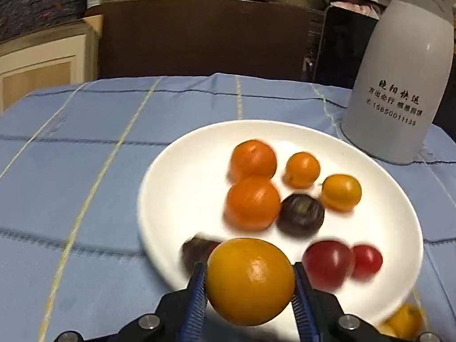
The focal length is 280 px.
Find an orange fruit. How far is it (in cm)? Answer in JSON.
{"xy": [250, 274], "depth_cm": 9.8}
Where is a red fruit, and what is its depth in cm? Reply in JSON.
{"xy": [327, 260], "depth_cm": 18.0}
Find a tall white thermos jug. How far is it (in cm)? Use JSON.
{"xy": [402, 79], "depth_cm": 29.5}
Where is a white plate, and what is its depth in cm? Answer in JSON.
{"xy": [184, 188], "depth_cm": 25.4}
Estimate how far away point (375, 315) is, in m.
0.160
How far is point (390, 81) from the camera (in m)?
0.307
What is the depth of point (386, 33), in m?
0.285
